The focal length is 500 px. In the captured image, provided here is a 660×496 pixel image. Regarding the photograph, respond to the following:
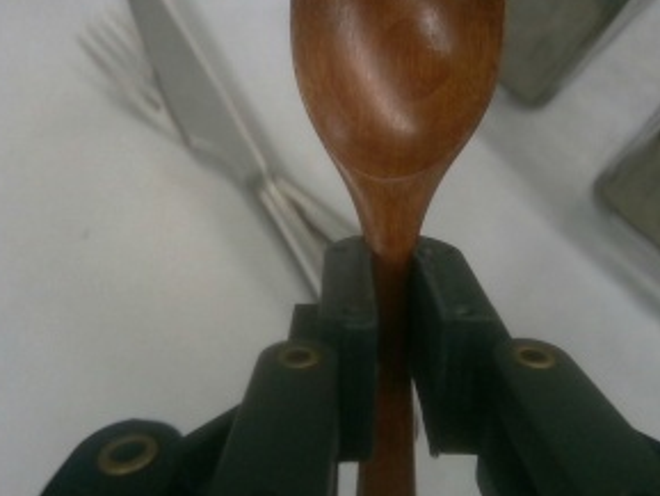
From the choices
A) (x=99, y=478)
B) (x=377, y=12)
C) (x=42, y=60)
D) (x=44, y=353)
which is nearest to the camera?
(x=99, y=478)

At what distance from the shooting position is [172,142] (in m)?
0.206

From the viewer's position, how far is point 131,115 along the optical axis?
0.209m

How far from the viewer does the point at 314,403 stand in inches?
2.31

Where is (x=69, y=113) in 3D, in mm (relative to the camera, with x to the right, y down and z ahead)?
(-109, -57, 210)

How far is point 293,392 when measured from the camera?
61 millimetres

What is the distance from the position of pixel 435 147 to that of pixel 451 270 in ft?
0.067

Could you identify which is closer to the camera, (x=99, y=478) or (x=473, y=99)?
(x=99, y=478)

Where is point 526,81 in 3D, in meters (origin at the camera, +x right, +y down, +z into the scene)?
(0.077, -0.065, 0.191)

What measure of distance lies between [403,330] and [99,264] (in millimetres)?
148

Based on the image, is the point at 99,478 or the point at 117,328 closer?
the point at 99,478

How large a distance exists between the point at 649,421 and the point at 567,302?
0.051 meters

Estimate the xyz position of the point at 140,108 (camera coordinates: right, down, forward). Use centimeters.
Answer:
(-7.9, -5.9, 21.0)

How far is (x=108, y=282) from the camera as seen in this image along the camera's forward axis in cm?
19.3

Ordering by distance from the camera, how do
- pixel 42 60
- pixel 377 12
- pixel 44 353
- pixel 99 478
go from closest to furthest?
pixel 99 478 < pixel 377 12 < pixel 44 353 < pixel 42 60

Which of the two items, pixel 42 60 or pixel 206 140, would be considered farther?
pixel 42 60

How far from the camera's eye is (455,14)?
76 mm

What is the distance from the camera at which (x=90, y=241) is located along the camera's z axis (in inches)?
7.74

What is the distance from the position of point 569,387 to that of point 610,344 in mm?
146

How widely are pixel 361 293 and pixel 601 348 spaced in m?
0.149

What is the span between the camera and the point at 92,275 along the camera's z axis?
194 millimetres

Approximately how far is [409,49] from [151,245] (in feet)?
0.486

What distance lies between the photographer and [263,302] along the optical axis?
190mm
